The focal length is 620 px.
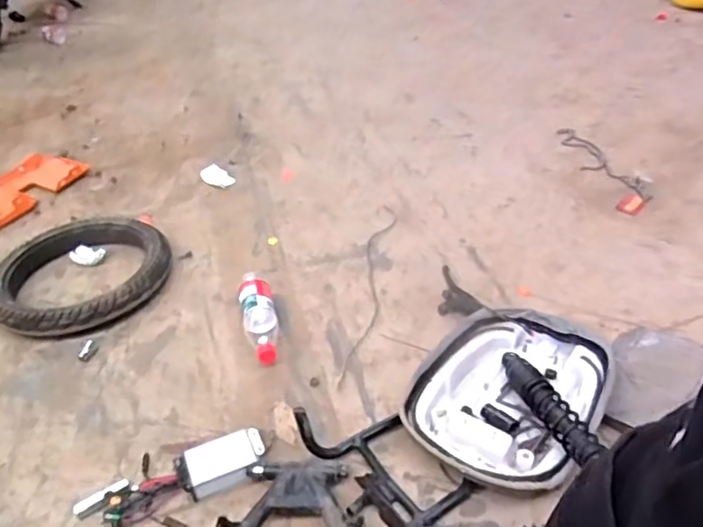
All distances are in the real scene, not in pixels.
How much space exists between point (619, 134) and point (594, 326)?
2.590 ft

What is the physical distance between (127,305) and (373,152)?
816 millimetres

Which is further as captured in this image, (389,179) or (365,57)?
(365,57)

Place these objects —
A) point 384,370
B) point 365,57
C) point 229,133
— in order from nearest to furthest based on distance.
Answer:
point 384,370 < point 229,133 < point 365,57

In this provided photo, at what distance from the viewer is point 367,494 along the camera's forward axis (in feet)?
2.811

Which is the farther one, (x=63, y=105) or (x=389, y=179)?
(x=63, y=105)

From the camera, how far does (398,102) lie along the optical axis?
1919 mm

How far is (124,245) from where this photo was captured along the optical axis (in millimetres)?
1421

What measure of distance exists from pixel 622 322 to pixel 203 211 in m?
0.963

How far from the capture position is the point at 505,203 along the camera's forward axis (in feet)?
4.707

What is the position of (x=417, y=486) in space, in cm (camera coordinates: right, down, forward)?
(9.4, 32.0, 88.1)

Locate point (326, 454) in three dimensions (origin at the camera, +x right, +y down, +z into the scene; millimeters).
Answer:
(-37, 277, 894)

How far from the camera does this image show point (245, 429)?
932mm

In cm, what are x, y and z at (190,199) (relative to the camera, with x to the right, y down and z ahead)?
(-40.6, -16.1, 155.8)

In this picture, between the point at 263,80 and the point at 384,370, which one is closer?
the point at 384,370

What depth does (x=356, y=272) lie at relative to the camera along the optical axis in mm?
1262

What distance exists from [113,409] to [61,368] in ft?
0.496

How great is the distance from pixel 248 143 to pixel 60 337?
835 millimetres

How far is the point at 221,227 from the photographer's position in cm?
143.0

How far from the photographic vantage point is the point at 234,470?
2.891 feet

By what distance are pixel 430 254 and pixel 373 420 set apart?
44.5cm

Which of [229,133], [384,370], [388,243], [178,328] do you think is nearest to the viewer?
[384,370]

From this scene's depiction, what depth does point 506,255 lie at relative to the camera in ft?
4.210
